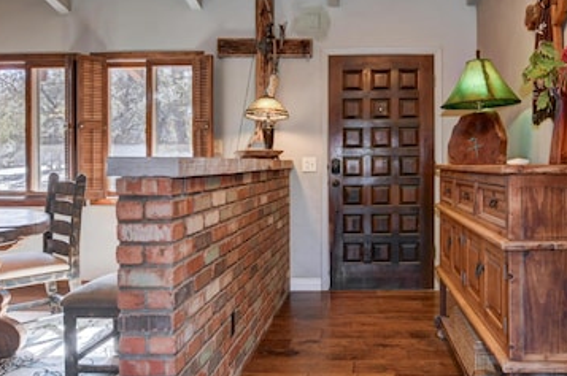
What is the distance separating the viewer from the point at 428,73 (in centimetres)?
335

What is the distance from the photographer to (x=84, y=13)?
3.82 m

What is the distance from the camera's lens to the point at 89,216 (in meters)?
3.92

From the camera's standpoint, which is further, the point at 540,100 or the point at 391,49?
the point at 391,49

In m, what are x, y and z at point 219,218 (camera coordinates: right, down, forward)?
(-0.24, 0.11, 1.85)

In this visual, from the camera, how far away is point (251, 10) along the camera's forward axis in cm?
357

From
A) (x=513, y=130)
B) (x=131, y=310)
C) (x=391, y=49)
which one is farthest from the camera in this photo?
(x=391, y=49)

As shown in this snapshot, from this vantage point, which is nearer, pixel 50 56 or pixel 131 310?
pixel 131 310

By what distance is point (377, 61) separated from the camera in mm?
3415

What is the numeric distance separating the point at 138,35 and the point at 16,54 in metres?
1.03

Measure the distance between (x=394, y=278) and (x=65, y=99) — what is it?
3.09m

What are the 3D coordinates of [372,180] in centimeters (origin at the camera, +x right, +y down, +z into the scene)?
(76, -8, 351)

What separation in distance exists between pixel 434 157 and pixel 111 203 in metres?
2.70

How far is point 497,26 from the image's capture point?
273 cm

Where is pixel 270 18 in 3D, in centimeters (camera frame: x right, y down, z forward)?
(-9, -139, 344)

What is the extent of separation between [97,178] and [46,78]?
3.27 feet

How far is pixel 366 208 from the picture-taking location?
3546mm

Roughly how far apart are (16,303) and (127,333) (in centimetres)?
235

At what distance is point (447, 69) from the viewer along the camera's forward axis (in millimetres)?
3328

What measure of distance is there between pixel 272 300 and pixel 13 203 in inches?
96.5

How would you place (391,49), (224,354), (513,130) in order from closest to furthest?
(224,354)
(513,130)
(391,49)

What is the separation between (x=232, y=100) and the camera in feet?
12.0

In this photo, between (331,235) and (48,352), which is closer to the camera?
(48,352)
